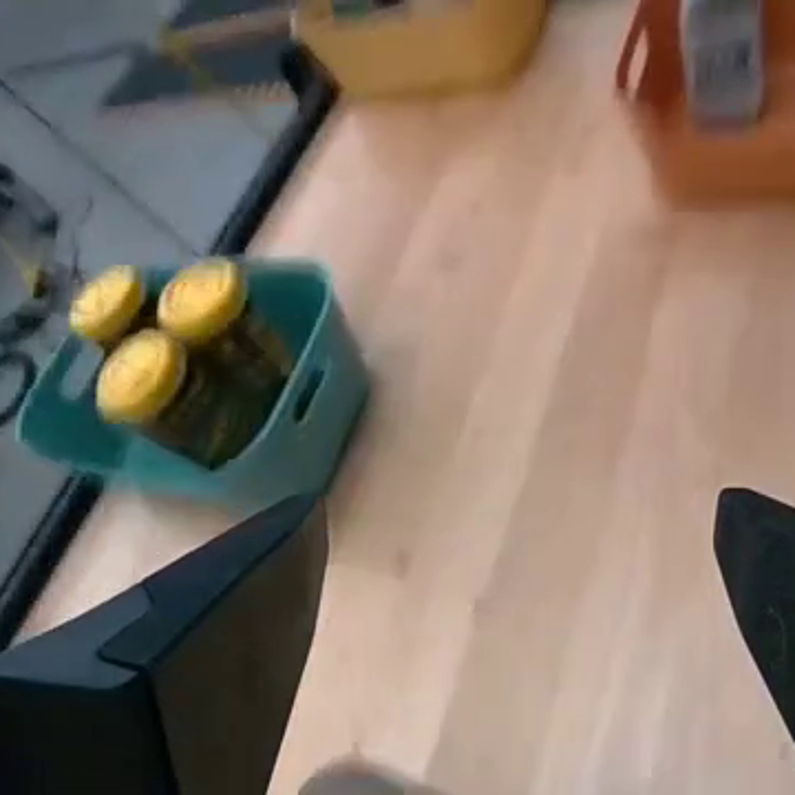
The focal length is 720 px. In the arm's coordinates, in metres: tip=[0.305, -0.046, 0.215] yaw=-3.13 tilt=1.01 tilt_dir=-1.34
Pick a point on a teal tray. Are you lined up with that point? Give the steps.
Teal tray: at (285, 464)
Where the gripper would land if lowered straight down: (657, 767)
Gap right in the image ≈ -0.165 m
Gap up in the image ≈ 0.148 m
Image right, in the arm's axes = (cos(yaw), sin(yaw)) = (cos(-3.13), sin(-3.13)) = (-1.000, -0.012)
Image up, in the arm's axes = (-sin(yaw), cos(yaw)) = (0.012, -1.000)
Move = gap right × image right + gap up × image up = -0.165 × (-1.000, -0.012) + 0.148 × (0.012, -1.000) = (0.167, -0.146) m
Target = tip + move = (0.305, -0.046) + (0.167, -0.146) = (0.472, -0.192) m
Distance to move = √(0.167² + (-0.146)²) = 0.222 m
Lined up (within 0.02 m)? 0.222 ≥ 0.02, so no
